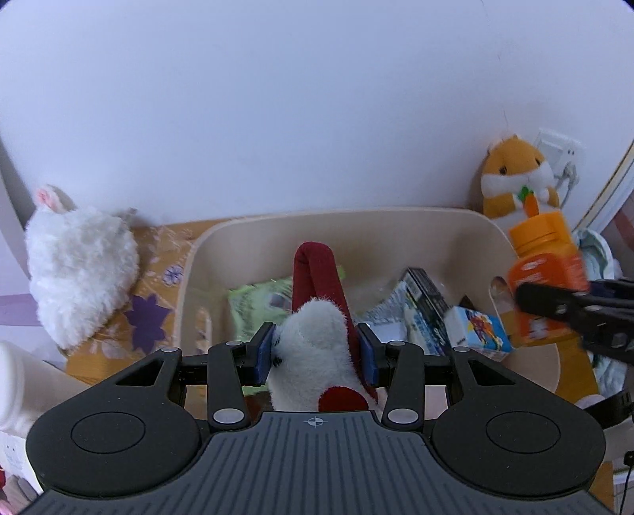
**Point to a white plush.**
(312,348)

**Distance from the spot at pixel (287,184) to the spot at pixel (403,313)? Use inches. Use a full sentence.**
In the real scene, the spot at pixel (403,313) and the spot at pixel (287,184) are separated by 8.1 inches, point to point.

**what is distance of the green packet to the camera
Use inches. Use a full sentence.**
The picture puts the green packet at a depth of 10.6 inches.

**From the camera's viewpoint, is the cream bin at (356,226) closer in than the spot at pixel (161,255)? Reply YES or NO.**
YES.

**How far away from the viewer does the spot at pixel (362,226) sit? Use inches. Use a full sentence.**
The scene depth at the spot at pixel (362,226) is 10.1 inches.

